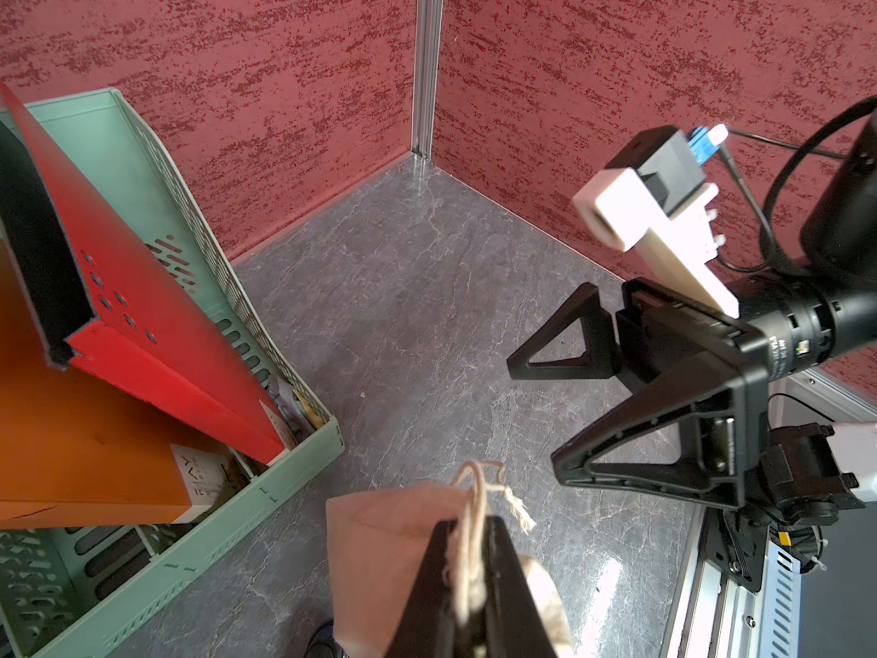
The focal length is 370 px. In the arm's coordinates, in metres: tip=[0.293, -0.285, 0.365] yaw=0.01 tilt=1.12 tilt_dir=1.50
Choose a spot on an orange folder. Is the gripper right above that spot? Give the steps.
Orange folder: pixel (62, 453)
Going straight down, the gripper lands at: (470, 536)
Gap right in the image ≈ -0.225 m
Gap up in the image ≈ 0.062 m
Image right, in the arm's axes = (cos(yaw), sin(yaw)) = (cos(0.01), sin(0.01)) = (1.000, 0.010)
Image up, in the arm's axes = (-sin(yaw), cos(yaw)) = (-0.010, 1.000)
Move = gap right × image right + gap up × image up = -0.225 × (1.000, 0.010) + 0.062 × (-0.010, 1.000) = (-0.226, 0.060) m
Target = tip + move = (0.293, -0.285) + (-0.226, 0.060) = (0.067, -0.225) m
Distance to move = √((-0.226)² + 0.060²) = 0.234 m
Lined up (within 0.02 m)? 0.234 ≥ 0.02, so no
